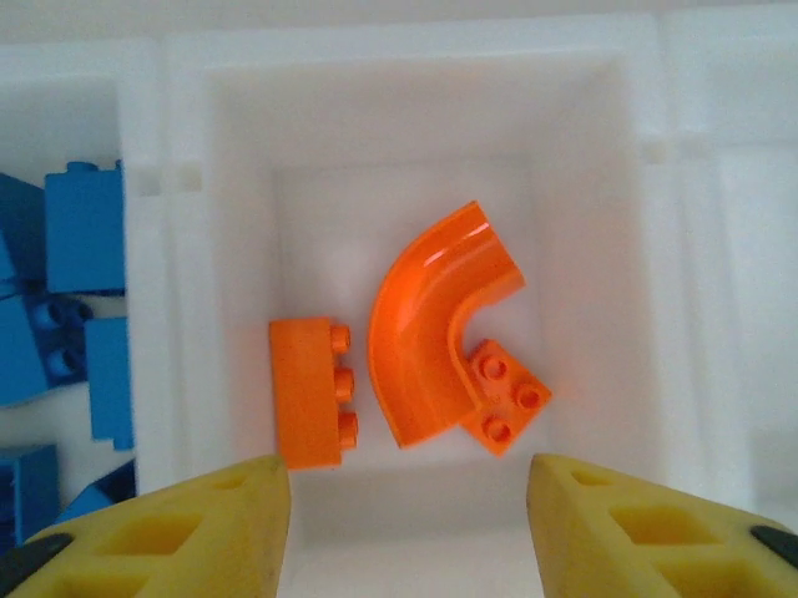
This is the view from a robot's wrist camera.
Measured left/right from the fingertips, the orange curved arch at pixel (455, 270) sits 1.6 centimeters to the right.
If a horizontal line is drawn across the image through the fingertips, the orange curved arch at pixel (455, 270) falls above it.
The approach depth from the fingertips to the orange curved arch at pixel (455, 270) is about 7.4 centimeters.
